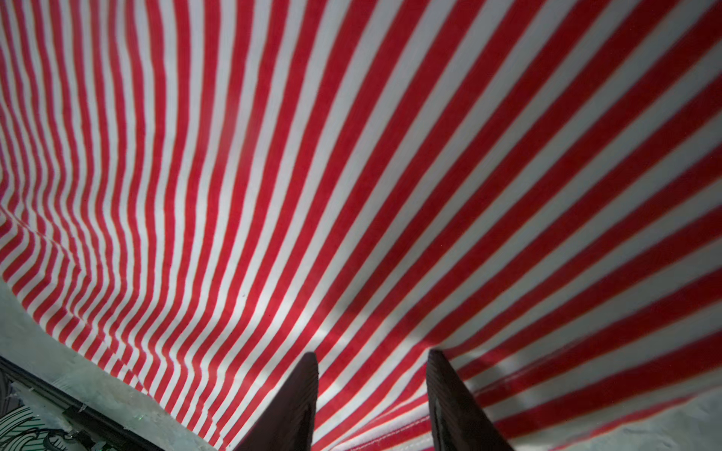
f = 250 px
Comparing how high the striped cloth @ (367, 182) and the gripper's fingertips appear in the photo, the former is higher.
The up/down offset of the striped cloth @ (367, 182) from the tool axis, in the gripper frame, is 6.1 cm up.
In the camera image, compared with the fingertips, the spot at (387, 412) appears lower.
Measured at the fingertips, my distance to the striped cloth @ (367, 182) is 6.4 cm.
